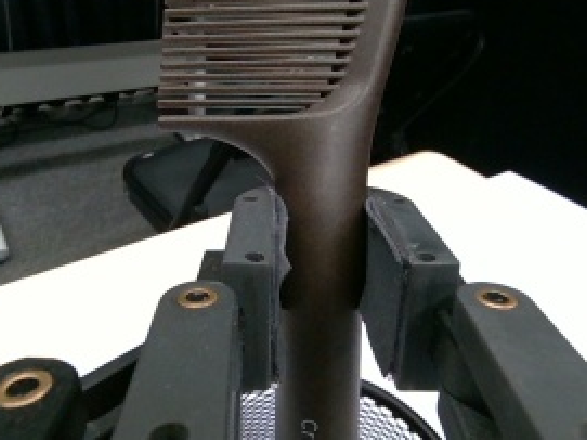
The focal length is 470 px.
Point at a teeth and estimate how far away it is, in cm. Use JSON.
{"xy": [261, 22], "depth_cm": 9.2}
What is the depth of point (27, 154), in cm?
158.5
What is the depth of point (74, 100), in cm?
183.4
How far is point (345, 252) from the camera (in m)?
0.10
